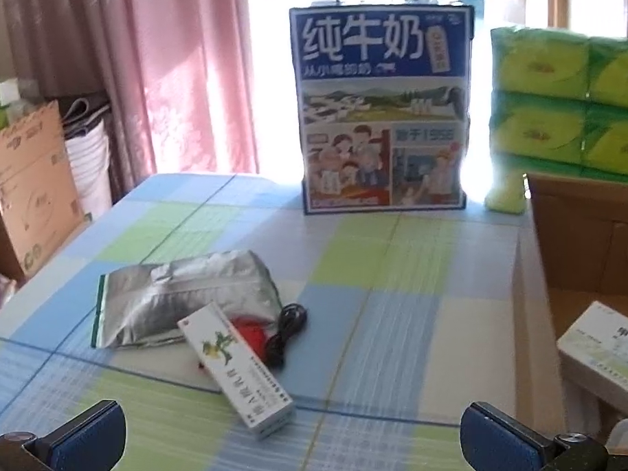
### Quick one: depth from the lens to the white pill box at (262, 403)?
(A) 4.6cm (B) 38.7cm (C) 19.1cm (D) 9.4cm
(B) 38.7cm

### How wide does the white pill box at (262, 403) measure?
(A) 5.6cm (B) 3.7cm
(B) 3.7cm

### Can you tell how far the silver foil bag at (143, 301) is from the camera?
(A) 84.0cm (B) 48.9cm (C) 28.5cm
(B) 48.9cm

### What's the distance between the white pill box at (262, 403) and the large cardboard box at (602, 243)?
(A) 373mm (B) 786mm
(A) 373mm

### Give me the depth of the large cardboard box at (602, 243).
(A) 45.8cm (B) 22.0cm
(A) 45.8cm

